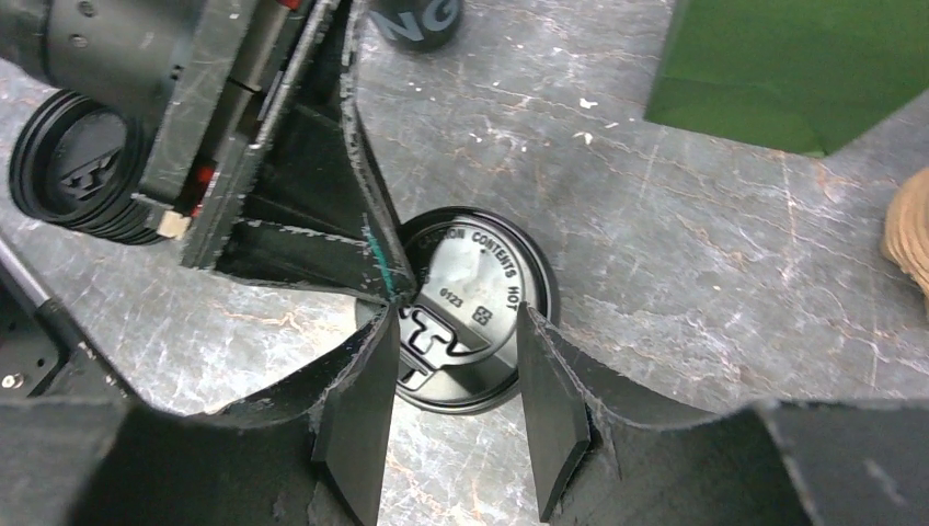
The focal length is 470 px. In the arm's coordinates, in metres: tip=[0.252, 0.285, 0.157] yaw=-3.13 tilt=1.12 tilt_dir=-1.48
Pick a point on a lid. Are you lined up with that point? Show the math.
Lid: pixel (482, 269)
Spot straight below the gripper: (475, 330)
Gap right in the picture ~ 0.003 m
Gap up in the picture ~ 0.025 m
Picture right, in the arm's axes = (cos(yaw), sin(yaw)) = (cos(-3.13), sin(-3.13)) = (-1.000, -0.012)
Picture up, in the arm's axes = (-sin(yaw), cos(yaw)) = (0.012, -1.000)
Move = gap right * picture right + gap up * picture up = 0.003 * (-1.000, -0.012) + 0.025 * (0.012, -1.000) = (-0.003, -0.025) m
New position = tip + move = (0.252, 0.285) + (-0.003, -0.025) = (0.249, 0.260) m
Length of the move = sqrt((-0.003)**2 + (-0.025)**2) = 0.025 m
Lined up (within 0.02 m)? 0.025 >= 0.02, so no
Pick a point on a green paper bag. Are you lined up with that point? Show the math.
Green paper bag: pixel (788, 71)
Spot straight below the gripper: (475, 330)
Gap right in the picture ~ 0.147 m
Gap up in the picture ~ 0.122 m
Picture right, in the arm's axes = (cos(yaw), sin(yaw)) = (cos(-3.13), sin(-3.13)) = (-1.000, -0.012)
Picture up, in the arm's axes = (-sin(yaw), cos(yaw)) = (0.012, -1.000)
Move = gap right * picture right + gap up * picture up = 0.147 * (-1.000, -0.012) + 0.122 * (0.012, -1.000) = (-0.146, -0.124) m
New position = tip + move = (0.252, 0.285) + (-0.146, -0.124) = (0.106, 0.161) m
Length of the move = sqrt((-0.146)**2 + (-0.124)**2) = 0.192 m
Lined up (within 0.02 m)? 0.192 >= 0.02, so no
